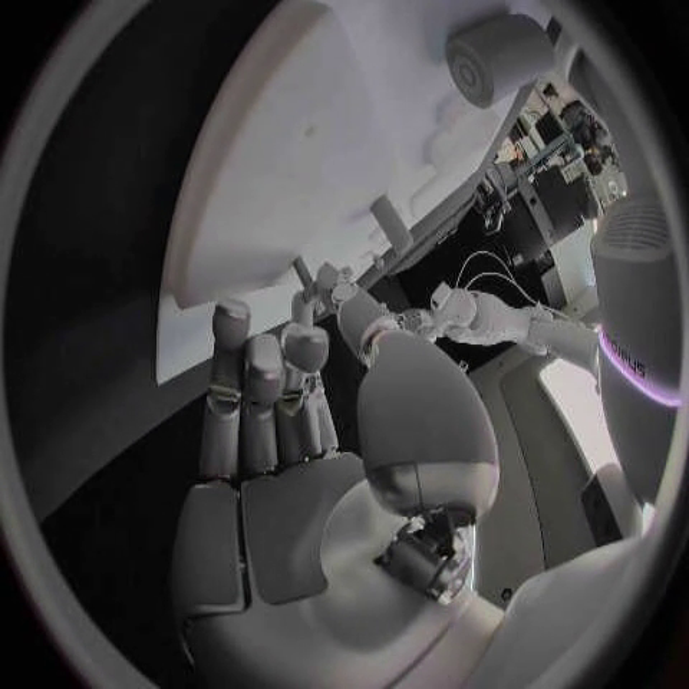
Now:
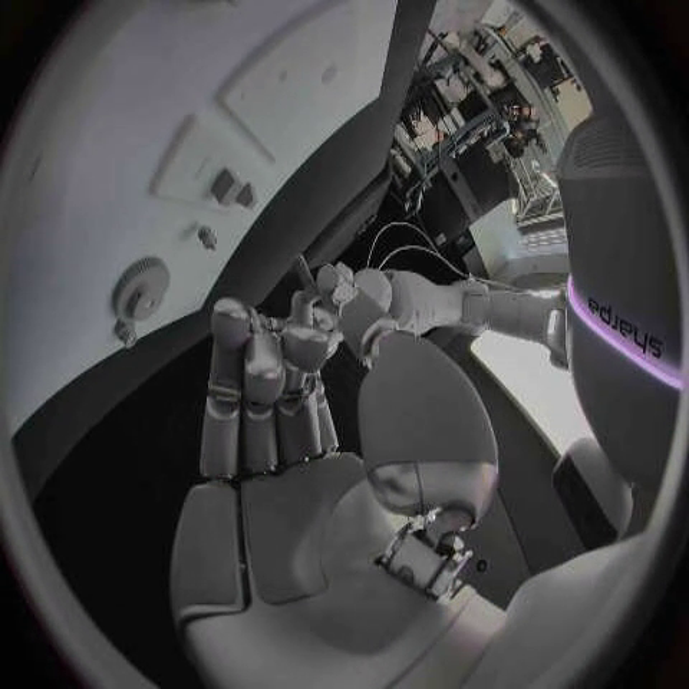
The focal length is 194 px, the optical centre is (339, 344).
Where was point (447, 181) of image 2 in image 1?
[525, 204]
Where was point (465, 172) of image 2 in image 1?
[543, 198]
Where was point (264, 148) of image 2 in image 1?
[415, 211]
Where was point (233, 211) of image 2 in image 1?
[386, 241]
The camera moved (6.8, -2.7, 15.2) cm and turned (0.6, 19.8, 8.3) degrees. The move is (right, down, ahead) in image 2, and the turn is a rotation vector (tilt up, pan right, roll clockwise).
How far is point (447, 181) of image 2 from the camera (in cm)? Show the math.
Same point in image 1: (525, 204)
Lens distortion: too large to triangulate
Depth by eye ≈ 82.9 cm
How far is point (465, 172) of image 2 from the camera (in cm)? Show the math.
Same point in image 1: (543, 198)
Lens distortion: too large to triangulate
Depth by eye ≈ 78.4 cm
